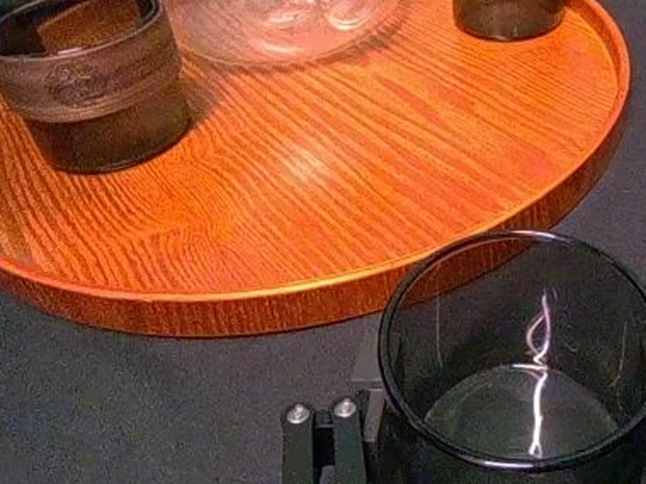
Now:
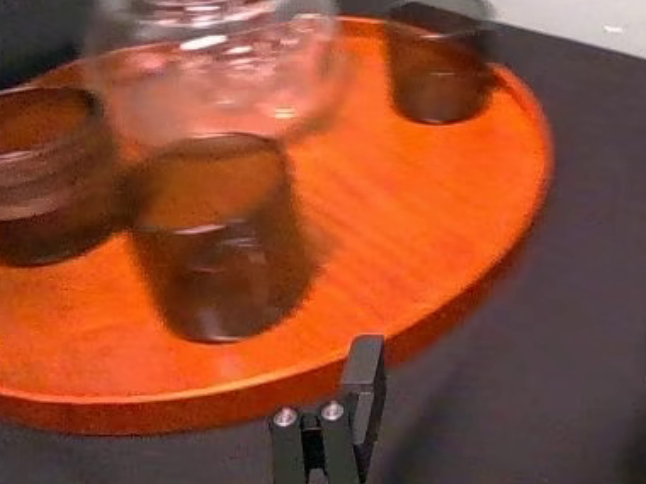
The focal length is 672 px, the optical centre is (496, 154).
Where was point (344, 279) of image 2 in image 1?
[411, 188]
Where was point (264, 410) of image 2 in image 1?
[329, 316]
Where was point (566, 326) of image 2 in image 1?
out of view
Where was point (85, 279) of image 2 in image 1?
[147, 186]
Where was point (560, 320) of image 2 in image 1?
[645, 233]
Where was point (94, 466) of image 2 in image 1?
[161, 364]
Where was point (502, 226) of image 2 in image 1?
[578, 139]
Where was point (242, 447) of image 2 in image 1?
[311, 351]
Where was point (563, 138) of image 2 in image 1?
[639, 54]
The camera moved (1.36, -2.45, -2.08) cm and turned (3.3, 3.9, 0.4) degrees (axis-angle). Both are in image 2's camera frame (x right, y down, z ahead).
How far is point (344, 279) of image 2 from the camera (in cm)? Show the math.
Match in image 1: (411, 188)
Lens distortion: small
Without the rotation = (411, 188) rotated by (-3.3, -3.9, -0.4) degrees = (364, 228)
Disparity in y = 228 - 279 = -51 px
Pixels from centre = 228 - 154 = 74 px
Depth = (focal length * move down - pixels from centre * move ahead) / disparity = (672 * (-2.45) - 74 * (-2.08)) / (-51) = (-1646.4 - (-153.92)) / (-51) = -1492.48 / (-51) = 29.3 cm
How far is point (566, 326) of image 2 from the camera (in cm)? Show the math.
Match in image 1: out of view, so can't triangulate
Depth: about 28.1 cm
